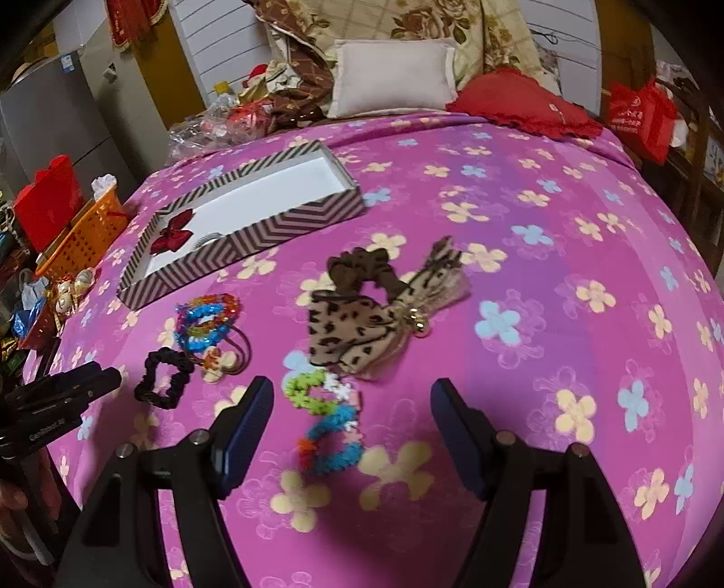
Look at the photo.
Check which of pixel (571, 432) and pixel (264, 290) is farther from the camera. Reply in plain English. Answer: That's pixel (264, 290).
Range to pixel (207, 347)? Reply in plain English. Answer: Estimated at 22.0 centimetres.
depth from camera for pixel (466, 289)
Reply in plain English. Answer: Approximately 19.5 centimetres.
